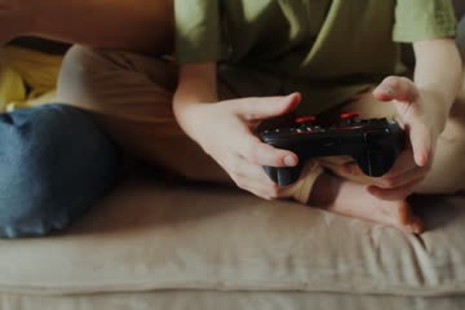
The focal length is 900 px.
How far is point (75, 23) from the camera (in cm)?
111.5
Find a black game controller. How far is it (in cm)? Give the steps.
Location: (337, 141)
Edge pixels: (262, 141), (403, 140)
Apparent size = sqrt((403 - 262)**2 + (141 - 140)**2) = 141 px
Physical size ~ 15.0 cm
Distance from the camera = focal length * physical size / apparent size = 900 * 15.0 / 141 = 95.7 cm
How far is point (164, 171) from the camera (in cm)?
120.6
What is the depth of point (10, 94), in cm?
128.7
